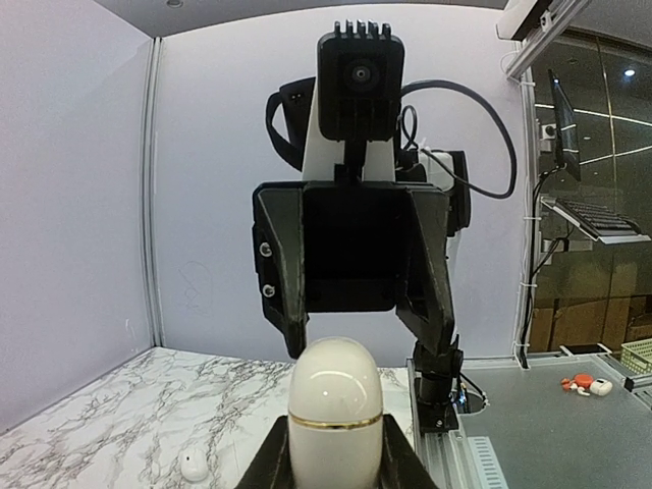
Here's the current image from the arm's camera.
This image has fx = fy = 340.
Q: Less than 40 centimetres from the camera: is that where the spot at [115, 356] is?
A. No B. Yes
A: A.
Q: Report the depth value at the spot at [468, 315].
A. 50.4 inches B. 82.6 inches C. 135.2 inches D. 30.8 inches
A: D.
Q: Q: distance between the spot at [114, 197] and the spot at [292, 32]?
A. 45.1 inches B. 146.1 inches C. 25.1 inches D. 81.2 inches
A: C.
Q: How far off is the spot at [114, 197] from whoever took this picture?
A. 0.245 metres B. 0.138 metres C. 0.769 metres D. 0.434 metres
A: C.
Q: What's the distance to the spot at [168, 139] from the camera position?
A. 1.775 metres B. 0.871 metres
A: B.
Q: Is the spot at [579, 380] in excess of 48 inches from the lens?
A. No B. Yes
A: A.
